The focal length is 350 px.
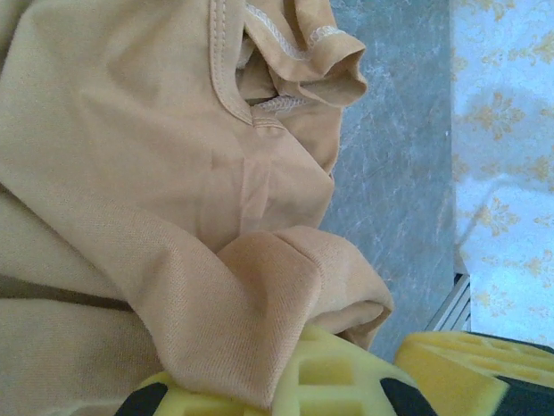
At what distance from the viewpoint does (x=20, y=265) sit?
10.8 cm

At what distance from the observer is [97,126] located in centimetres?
12.3

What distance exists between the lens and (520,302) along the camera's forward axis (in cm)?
52.2

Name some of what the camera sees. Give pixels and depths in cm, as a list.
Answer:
- t-shirt (167, 173): 14.0 cm

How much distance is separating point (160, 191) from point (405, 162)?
27.3cm

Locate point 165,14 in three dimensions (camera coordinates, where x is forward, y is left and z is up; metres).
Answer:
(0.125, 0.040, 0.069)

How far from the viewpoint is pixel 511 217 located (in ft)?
1.597

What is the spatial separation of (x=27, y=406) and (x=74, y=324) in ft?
0.081

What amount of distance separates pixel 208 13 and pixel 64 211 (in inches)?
3.48

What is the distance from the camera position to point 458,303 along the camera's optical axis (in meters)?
0.531

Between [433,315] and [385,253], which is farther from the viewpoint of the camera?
[433,315]

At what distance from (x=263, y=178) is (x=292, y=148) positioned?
0.077ft

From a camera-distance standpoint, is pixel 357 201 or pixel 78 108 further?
pixel 357 201

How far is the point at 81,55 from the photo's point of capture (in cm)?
11.6

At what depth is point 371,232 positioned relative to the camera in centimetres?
31.1

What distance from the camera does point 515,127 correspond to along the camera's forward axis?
44.6 centimetres

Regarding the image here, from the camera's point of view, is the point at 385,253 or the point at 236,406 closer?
the point at 236,406

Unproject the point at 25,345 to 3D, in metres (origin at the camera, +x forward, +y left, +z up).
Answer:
(0.105, 0.077, -0.042)
